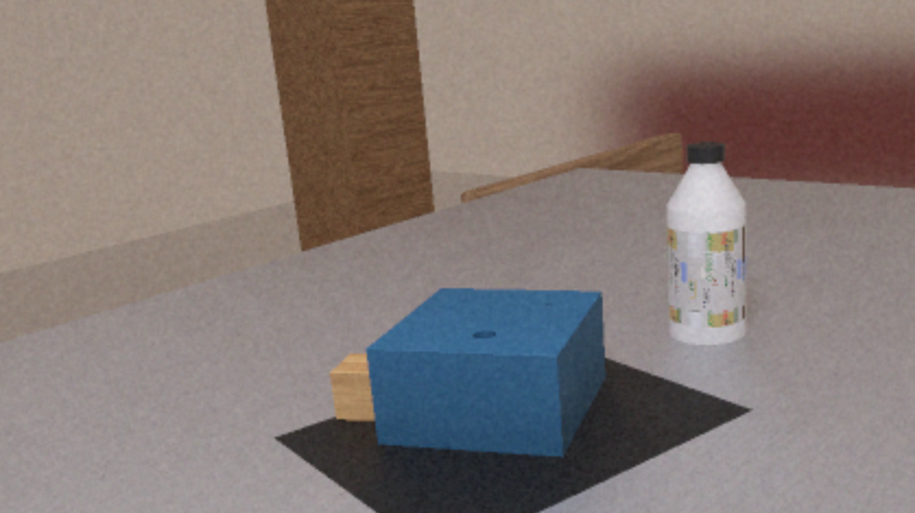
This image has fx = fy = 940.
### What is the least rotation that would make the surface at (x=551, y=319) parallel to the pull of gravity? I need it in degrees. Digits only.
90

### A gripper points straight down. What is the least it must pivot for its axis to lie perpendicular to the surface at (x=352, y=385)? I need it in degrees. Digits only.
89

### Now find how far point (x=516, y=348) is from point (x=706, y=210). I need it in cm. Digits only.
22.9

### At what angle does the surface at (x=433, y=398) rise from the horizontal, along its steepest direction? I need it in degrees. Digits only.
90

